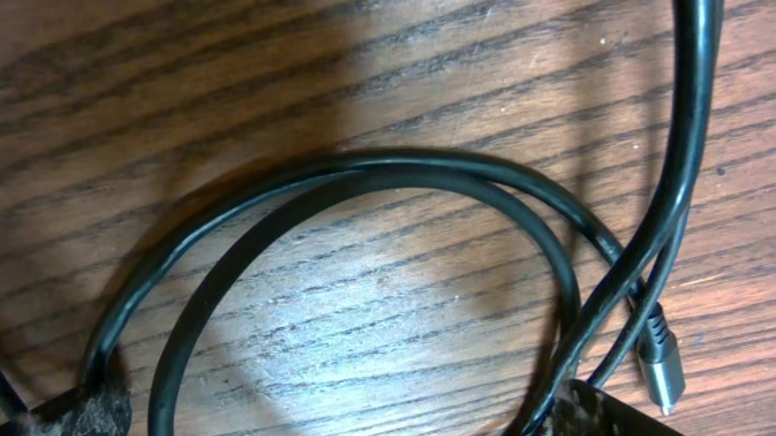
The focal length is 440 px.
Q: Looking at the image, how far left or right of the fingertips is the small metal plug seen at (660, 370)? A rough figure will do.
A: Right by 0.09 meters.
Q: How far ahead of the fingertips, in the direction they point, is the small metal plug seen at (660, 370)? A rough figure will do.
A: Around 0.02 meters.
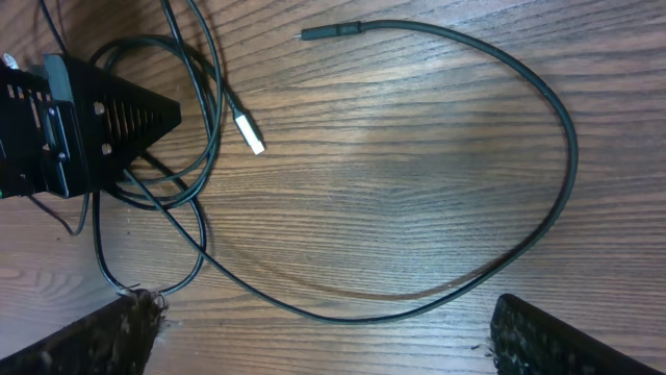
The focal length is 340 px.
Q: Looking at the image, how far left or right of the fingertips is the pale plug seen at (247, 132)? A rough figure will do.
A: Left by 0.06 meters.
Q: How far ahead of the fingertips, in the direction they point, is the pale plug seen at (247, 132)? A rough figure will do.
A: Around 0.16 meters.
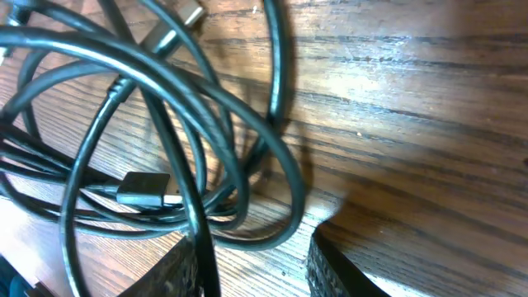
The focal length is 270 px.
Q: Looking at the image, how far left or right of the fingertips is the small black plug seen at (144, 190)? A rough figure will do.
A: Left by 0.05 meters.
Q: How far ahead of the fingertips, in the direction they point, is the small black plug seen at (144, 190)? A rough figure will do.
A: Around 0.02 meters.
